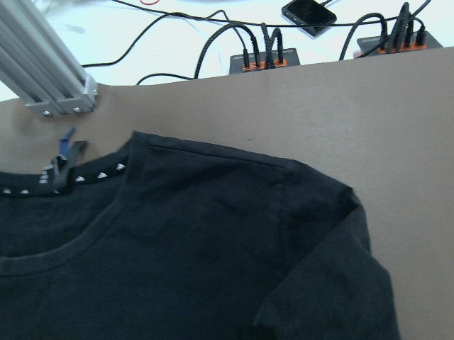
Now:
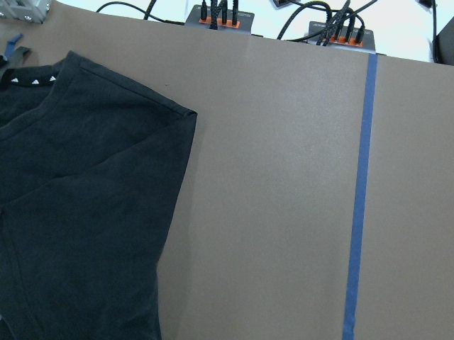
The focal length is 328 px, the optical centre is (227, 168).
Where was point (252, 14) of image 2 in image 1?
[294, 49]
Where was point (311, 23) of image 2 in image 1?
[358, 40]
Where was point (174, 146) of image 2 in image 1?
[287, 205]
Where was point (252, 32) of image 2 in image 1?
[299, 66]
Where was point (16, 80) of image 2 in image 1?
[81, 178]
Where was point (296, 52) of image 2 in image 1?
[380, 65]
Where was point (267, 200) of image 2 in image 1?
[428, 242]
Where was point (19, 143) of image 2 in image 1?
[103, 251]
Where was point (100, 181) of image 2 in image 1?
[214, 272]
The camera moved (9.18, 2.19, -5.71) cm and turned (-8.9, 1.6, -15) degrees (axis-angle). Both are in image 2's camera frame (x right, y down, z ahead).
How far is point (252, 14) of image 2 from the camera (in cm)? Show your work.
Same point in image 1: (294, 49)
Lens distortion: small
With the camera's turn undone = (294, 49) rotated by (8.9, -1.6, 15) degrees = (326, 11)
Shift in x = 326 - 252 = 74 px
Pixels from centre = 326 - 227 = 99 px
Depth = (focal length * move right - pixels from centre * move ahead) / shift = (328 * 9.18 - 99 * (-5.71)) / 74 = (3011.04 - (-565.29)) / 74 = 3576.33 / 74 = 48.3 cm
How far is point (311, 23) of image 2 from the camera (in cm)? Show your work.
Same point in image 1: (358, 40)
Lens distortion: small
With the camera's turn undone = (358, 40) rotated by (8.9, -1.6, 15) degrees = (393, 20)
Shift in x = 393 - 311 = 82 px
Pixels from centre = 393 - 227 = 166 px
Depth = (focal length * move right - pixels from centre * move ahead) / shift = (328 * 9.18 - 166 * (-5.71)) / 82 = (3011.04 - (-947.86)) / 82 = 3958.9 / 82 = 48.3 cm
